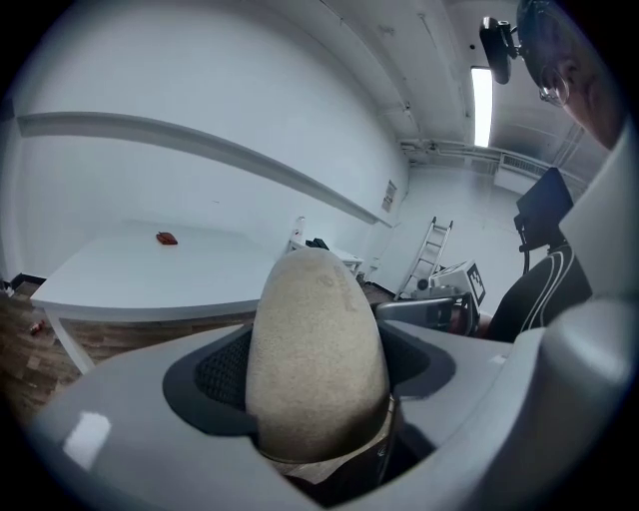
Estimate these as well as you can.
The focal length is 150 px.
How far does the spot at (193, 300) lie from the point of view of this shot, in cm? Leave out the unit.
36.3
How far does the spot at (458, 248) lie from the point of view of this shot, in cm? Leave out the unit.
225.4
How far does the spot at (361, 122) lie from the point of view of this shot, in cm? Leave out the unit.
156.1
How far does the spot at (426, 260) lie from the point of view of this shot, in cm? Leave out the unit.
256.5
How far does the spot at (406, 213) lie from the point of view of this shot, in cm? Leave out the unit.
299.7
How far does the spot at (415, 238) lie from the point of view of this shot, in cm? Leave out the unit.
283.6
